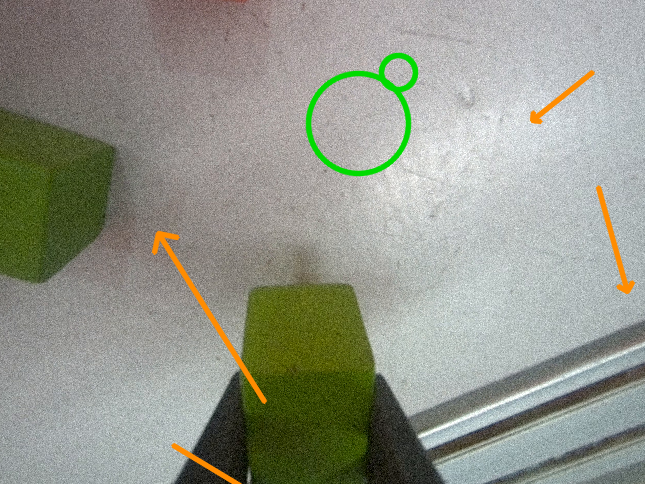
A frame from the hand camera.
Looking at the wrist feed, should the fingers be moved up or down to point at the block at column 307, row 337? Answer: up
